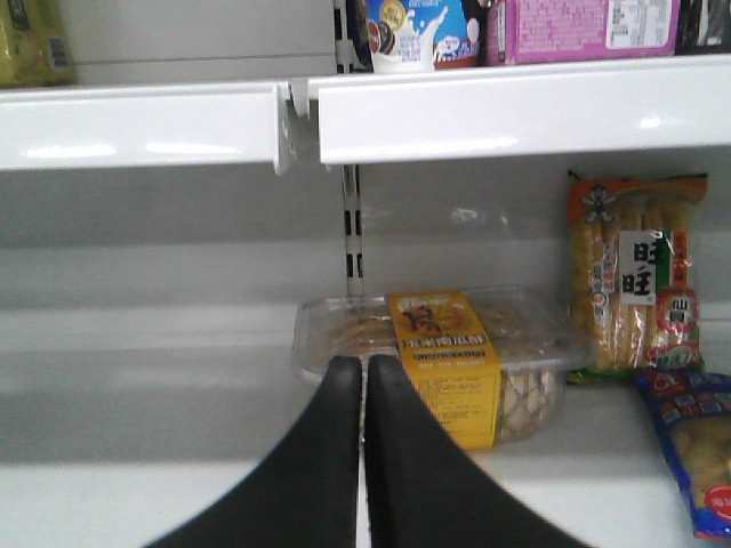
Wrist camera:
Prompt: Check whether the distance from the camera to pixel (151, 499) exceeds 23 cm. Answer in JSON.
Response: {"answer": true}

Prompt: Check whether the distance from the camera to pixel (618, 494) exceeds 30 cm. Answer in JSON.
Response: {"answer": true}

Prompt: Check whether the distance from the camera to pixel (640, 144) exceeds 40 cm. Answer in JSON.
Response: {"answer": false}

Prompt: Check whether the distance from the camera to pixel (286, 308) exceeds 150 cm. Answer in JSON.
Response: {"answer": false}

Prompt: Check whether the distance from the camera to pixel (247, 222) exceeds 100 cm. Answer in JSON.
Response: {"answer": false}

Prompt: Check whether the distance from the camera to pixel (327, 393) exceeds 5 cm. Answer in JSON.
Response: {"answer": true}

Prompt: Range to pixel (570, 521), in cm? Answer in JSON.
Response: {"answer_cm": 38.8}

